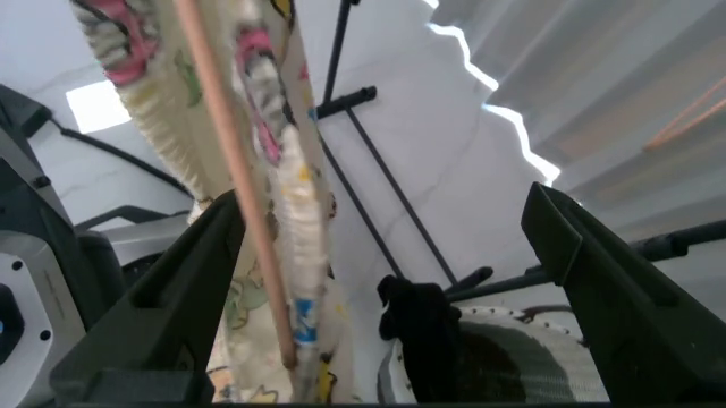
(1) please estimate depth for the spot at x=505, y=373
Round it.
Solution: 97 cm
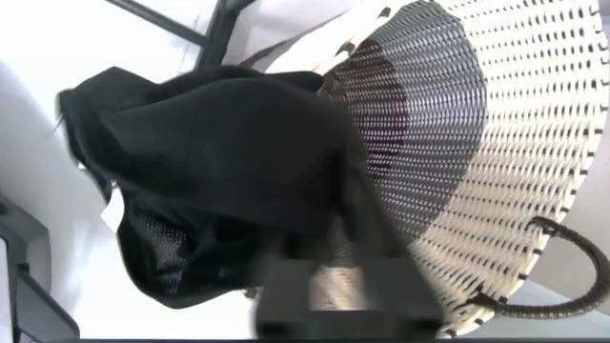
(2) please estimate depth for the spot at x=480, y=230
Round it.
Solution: 42 cm
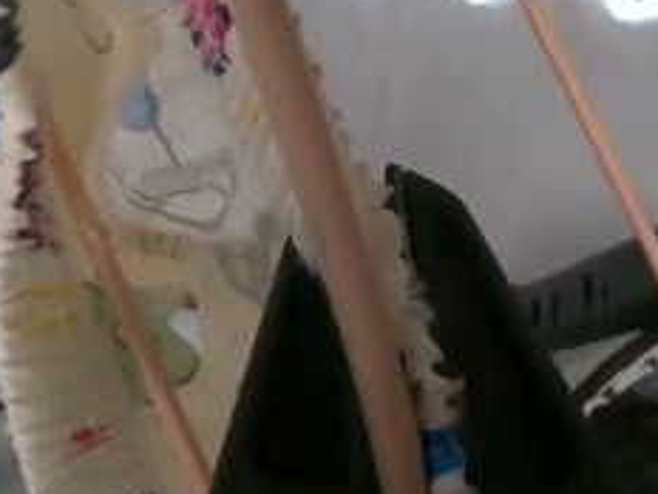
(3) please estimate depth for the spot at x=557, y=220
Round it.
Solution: 120 cm
